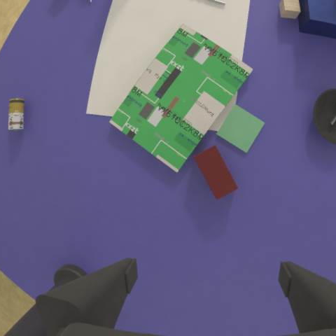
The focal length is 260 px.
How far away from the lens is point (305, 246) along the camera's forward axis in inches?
16.06

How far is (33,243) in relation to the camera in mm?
498

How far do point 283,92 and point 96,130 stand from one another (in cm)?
33.5

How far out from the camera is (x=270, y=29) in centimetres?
38.4

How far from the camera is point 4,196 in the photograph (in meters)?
0.501

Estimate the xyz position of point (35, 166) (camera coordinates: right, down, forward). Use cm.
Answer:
(-27.1, -0.2, 47.8)

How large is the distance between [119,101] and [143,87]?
0.053 m

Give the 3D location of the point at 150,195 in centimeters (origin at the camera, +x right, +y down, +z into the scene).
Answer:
(-3.0, 4.8, 44.4)

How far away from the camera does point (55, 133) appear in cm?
46.4

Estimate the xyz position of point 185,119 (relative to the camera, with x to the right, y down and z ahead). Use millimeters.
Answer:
(28, -77, 407)

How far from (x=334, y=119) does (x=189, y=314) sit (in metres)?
0.459

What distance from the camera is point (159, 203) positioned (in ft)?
1.452

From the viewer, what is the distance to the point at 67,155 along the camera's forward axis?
463 mm

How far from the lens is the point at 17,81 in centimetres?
47.1

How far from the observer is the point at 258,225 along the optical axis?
41.8 centimetres
